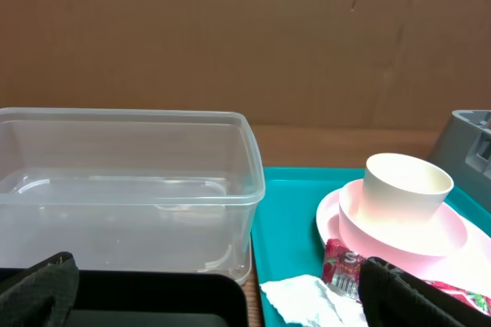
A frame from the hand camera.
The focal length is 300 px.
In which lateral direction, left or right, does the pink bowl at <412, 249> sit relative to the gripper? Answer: right
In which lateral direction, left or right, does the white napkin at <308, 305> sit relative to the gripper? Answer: right
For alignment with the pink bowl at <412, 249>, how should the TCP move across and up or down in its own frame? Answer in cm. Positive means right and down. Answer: (18.2, 12.1)
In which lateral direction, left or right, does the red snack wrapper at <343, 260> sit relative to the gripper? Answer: right
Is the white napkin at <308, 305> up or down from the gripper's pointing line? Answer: down
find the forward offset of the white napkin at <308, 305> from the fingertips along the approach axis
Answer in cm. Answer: 10.0
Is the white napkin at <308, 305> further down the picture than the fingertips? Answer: yes
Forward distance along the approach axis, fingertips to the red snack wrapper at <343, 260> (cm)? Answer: 11.6
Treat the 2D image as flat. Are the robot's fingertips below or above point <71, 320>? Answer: above
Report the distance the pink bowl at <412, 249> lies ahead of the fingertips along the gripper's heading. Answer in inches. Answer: 5.6
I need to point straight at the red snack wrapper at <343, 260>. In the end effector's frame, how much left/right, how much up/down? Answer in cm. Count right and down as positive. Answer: (10.4, 10.8)
